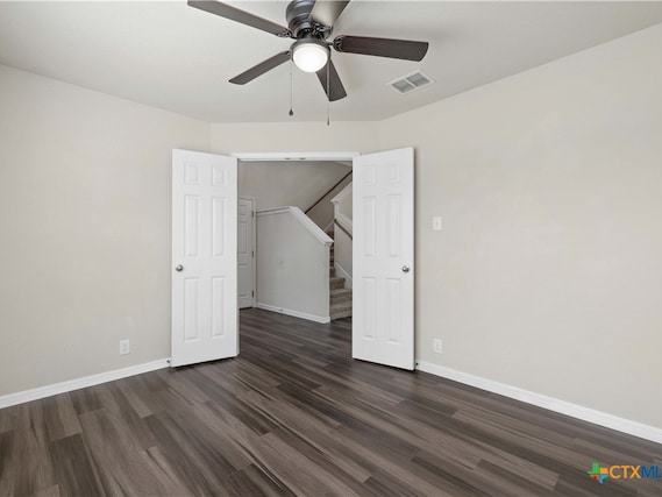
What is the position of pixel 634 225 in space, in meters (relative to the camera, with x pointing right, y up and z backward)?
(1.90, 0.15, -2.20)

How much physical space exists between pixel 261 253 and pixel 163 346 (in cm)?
309

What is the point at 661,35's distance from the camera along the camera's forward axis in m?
2.11

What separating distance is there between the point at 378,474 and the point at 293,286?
3.83 meters

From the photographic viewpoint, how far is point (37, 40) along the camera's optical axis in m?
2.06

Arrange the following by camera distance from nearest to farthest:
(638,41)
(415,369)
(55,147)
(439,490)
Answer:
(439,490), (638,41), (55,147), (415,369)

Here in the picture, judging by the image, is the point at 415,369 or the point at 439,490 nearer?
the point at 439,490

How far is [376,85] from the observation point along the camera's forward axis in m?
2.79

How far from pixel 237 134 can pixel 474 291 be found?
2816mm

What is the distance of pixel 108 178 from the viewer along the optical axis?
285cm

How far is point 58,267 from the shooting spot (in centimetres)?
259

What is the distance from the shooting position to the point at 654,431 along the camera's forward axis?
2.13 metres

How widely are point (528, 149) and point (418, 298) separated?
155 cm

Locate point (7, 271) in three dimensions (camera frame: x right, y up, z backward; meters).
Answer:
(-2.39, -0.17, -2.36)

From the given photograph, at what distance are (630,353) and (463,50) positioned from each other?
88.2 inches

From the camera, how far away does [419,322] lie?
328cm

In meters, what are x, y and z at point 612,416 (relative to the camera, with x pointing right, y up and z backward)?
(1.83, -1.09, -2.27)

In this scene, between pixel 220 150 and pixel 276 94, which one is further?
pixel 220 150

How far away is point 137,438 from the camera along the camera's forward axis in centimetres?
201

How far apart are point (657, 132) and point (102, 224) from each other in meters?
4.05

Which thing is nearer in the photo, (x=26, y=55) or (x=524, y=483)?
(x=524, y=483)

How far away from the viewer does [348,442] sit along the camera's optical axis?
80.0 inches

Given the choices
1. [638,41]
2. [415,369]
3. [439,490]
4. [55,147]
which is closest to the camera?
[439,490]
